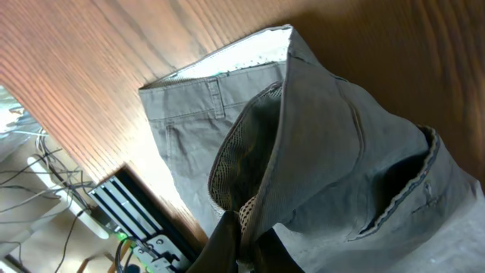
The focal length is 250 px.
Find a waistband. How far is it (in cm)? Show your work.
Position in the image: (213, 93)
Edges: (212, 77), (220, 118)
Apparent size = √((220 - 212)² + (118 - 77)²) = 42 px
Actual size ≈ 4.7 cm
Depth = focal length · actual size / apparent size = 250 · 4.7 / 42 = 28.0 cm
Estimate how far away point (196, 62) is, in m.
0.28
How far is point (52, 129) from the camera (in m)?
0.34
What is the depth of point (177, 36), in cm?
27.5
